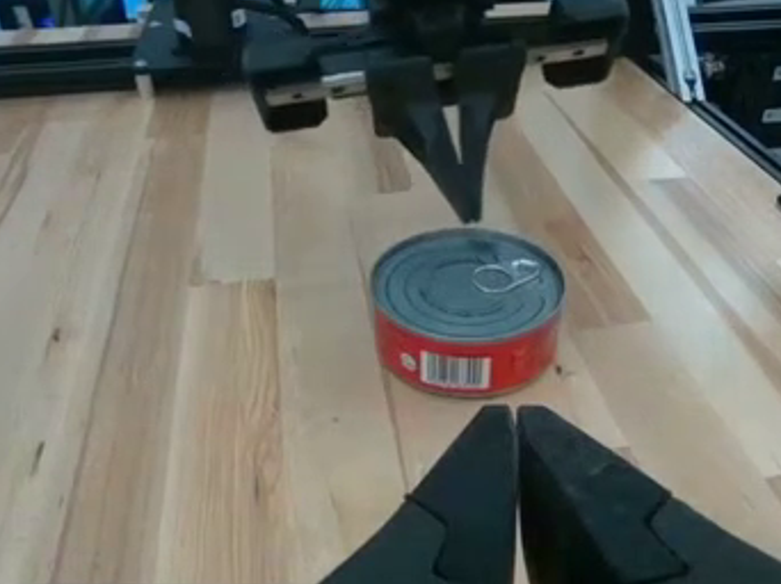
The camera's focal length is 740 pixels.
is the can thinner than 100 millimeters across
Answer:
yep
What's the camera's distance to the can? Answer in a sentence.
Answer:
The camera is separated from the can by 327 millimeters.
